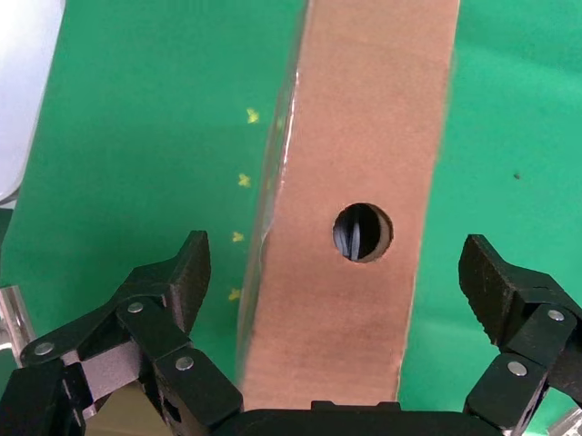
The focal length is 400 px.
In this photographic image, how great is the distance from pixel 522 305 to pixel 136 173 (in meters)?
0.329

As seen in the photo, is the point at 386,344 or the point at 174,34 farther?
the point at 174,34

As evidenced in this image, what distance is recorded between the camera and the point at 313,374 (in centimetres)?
12.0

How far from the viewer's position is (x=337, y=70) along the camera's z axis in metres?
0.122

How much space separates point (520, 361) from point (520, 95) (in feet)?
1.265

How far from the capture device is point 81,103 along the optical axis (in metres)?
0.359

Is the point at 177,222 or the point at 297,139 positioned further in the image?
the point at 177,222

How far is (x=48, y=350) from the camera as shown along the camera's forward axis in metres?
0.090

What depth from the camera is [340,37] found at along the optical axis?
4.83 inches

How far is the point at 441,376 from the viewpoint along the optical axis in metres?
0.380

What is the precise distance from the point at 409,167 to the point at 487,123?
0.316 metres

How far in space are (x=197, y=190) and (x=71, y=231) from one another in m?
0.115

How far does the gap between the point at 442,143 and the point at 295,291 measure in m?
0.316

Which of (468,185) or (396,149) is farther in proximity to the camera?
(468,185)

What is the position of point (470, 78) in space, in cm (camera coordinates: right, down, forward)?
(17.8, -13.8, 38.3)

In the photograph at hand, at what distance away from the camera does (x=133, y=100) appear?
0.360 m

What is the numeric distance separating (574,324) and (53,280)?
1.252ft

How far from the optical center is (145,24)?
0.366m

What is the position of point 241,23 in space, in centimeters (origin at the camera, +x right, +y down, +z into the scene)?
(-4.5, -17.9, 36.8)

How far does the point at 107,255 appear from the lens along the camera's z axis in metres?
0.357

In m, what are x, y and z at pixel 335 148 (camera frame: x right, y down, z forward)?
(0.014, -0.021, 0.121)
